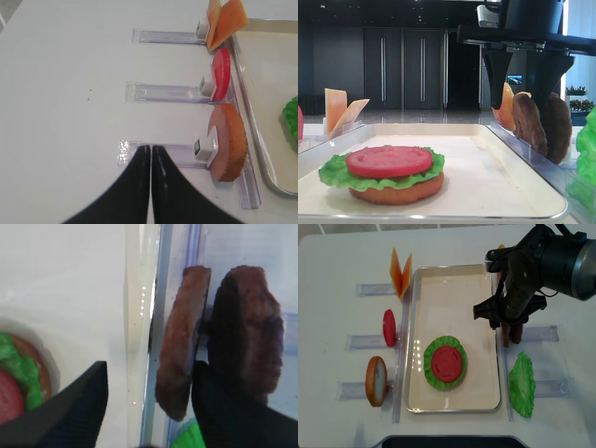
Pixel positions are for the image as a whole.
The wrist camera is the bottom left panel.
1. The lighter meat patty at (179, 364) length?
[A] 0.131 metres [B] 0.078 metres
B
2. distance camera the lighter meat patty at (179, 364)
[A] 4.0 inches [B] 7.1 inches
A
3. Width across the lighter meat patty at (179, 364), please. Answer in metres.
0.014 metres.
